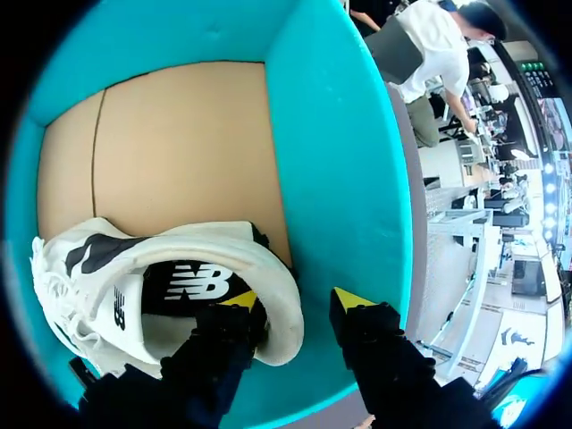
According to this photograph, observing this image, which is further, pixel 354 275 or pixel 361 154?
pixel 354 275

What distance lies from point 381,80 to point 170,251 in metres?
0.130

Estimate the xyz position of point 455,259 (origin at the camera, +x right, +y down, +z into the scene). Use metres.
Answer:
(2.583, 0.657, 2.266)

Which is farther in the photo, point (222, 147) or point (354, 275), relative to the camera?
point (222, 147)

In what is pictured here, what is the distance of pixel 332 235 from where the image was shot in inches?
5.05

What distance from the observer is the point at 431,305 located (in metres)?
1.947

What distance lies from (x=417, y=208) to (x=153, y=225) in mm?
412

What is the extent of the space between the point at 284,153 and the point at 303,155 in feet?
0.110

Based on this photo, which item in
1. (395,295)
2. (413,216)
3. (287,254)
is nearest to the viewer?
(395,295)

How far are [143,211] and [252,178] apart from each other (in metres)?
0.115

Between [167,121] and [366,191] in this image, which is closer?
[366,191]

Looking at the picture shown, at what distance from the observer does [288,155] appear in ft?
0.536

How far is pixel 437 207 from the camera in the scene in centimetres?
188.2

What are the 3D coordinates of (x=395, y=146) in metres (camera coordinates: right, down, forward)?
(0.044, -0.033, 0.073)

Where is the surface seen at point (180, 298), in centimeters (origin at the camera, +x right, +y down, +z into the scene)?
(-8.8, 5.8, 11.2)

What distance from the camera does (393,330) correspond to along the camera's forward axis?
67mm

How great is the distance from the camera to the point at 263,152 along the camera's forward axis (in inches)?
7.10

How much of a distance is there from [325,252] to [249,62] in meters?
0.231

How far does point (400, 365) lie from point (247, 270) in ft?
0.250

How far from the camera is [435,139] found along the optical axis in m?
0.930

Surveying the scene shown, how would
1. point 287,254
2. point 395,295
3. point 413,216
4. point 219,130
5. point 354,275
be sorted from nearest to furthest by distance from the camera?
point 395,295
point 354,275
point 219,130
point 287,254
point 413,216

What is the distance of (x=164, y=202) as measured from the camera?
14.1cm

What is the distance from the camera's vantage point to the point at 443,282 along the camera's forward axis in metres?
2.084
